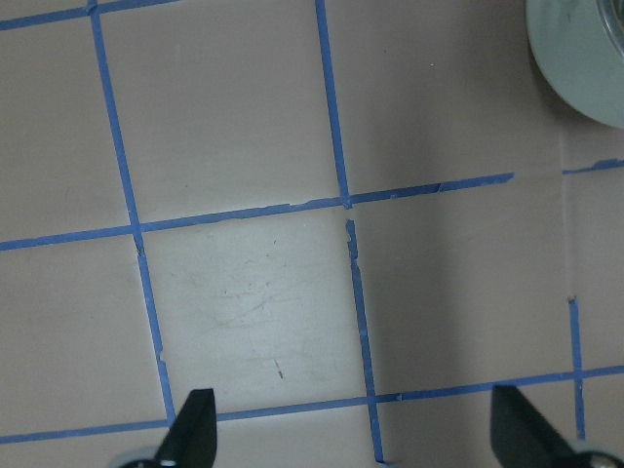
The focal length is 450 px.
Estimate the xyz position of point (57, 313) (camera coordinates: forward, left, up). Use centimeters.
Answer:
(52.7, 30.1, -9.1)

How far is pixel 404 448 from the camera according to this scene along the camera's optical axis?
0.541 metres

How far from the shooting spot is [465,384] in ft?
1.734

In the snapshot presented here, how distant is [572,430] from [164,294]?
0.506 m

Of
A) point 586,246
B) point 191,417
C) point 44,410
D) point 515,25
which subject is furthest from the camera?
point 44,410

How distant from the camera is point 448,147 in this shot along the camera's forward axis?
49.1 centimetres

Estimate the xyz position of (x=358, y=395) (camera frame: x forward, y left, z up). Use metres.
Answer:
(0.533, -0.051, -0.188)

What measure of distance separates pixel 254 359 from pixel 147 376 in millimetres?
130

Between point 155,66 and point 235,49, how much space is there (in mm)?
88

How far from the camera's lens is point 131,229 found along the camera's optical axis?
511 mm

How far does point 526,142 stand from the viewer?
488 millimetres

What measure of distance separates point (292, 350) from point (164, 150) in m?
0.268

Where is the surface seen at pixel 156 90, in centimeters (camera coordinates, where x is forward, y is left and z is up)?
(48.9, 17.1, 15.8)

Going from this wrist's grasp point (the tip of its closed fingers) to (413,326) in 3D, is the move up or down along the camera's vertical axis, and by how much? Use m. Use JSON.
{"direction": "down", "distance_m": 0.046}

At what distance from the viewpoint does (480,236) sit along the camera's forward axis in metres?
0.504

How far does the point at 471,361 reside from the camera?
52.4 centimetres

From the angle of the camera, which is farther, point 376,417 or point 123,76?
point 376,417

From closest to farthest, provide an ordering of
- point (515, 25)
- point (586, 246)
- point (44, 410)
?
point (515, 25) → point (586, 246) → point (44, 410)

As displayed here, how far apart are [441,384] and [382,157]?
272 mm

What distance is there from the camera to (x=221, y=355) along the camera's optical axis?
530mm

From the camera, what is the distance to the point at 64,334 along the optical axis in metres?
0.531

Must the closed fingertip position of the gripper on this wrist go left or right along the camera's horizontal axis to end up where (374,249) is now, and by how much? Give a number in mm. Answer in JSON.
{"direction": "right", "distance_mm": 55}

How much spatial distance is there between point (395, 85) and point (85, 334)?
45.3 centimetres

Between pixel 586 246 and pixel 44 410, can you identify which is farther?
pixel 44 410

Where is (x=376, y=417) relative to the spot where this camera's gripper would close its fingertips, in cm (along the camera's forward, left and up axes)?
(37.6, -6.1, -15.8)

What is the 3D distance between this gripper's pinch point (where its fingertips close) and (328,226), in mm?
352

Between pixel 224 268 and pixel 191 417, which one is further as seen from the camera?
pixel 224 268
